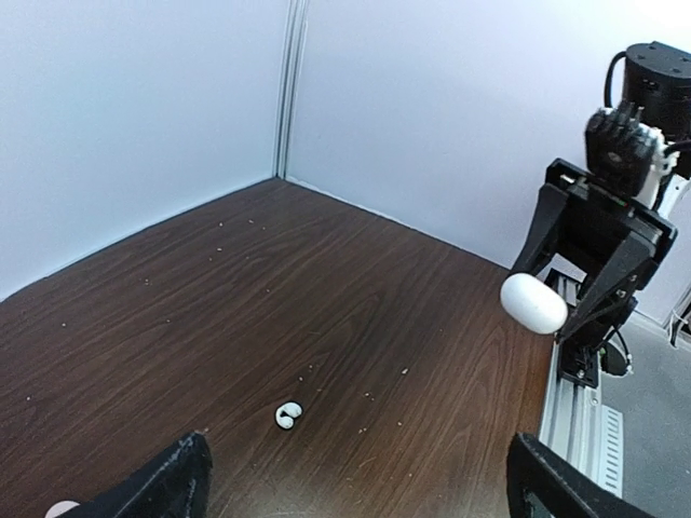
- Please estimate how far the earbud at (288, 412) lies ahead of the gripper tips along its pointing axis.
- approx. 19.0 cm
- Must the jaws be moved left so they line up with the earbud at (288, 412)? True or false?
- true
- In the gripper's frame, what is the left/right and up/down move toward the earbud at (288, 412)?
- 7.0 cm to the left, then 18.6 cm down
